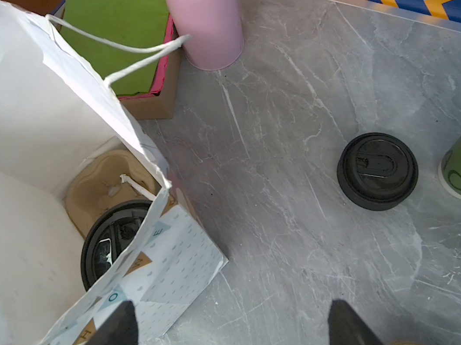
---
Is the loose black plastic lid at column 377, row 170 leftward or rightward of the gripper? right
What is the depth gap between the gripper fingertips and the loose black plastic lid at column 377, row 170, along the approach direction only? approx. 24.0 centimeters
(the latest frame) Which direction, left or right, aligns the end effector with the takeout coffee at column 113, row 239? left
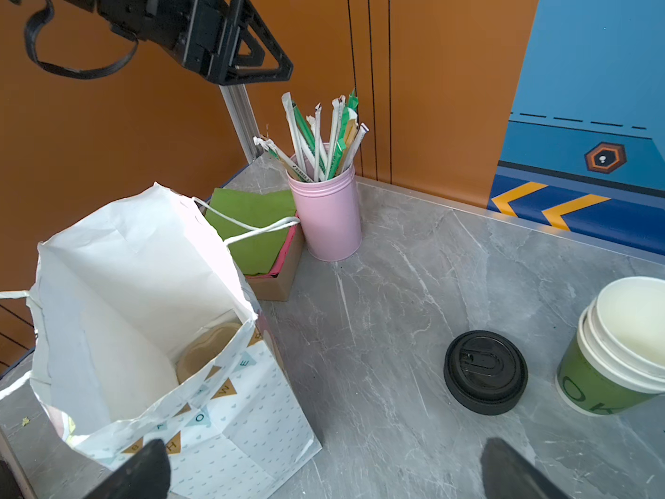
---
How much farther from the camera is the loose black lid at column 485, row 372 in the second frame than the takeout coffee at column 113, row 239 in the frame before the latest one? 13.0 centimeters
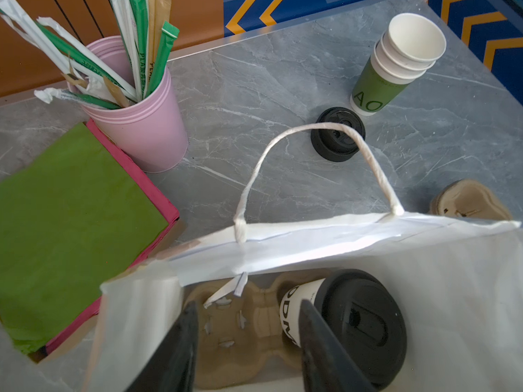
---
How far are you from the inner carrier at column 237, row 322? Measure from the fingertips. approx. 27.3 centimeters
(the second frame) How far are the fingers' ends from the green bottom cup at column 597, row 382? approx. 33.9 centimeters
